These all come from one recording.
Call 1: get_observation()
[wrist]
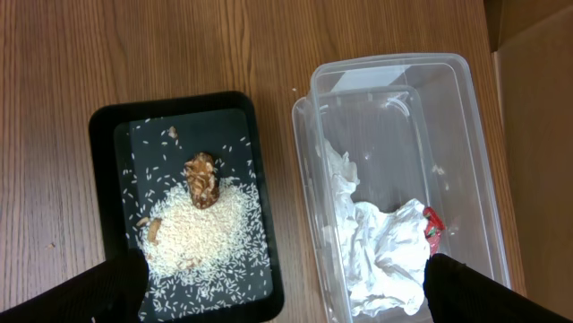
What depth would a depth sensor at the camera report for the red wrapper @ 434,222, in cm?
36.1 cm

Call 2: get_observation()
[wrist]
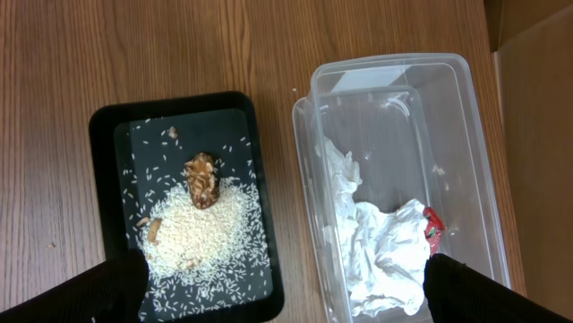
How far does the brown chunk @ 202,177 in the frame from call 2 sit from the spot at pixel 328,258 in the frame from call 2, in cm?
18.7 cm

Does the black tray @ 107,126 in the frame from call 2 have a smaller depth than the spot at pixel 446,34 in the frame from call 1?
yes

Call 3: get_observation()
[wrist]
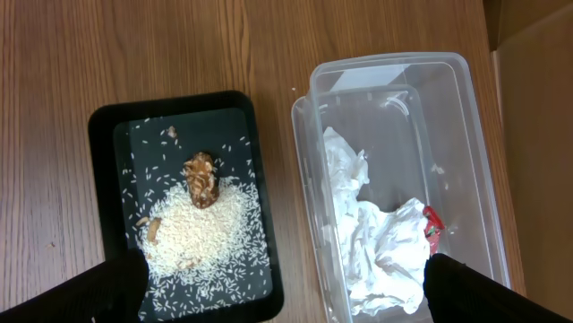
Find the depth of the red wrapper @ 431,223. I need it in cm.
36.2 cm

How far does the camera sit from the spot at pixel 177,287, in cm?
35.7 cm

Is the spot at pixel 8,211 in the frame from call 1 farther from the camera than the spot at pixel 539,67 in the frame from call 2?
no

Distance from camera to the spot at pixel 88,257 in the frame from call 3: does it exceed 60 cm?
no

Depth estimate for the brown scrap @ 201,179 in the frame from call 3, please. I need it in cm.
35.5 cm

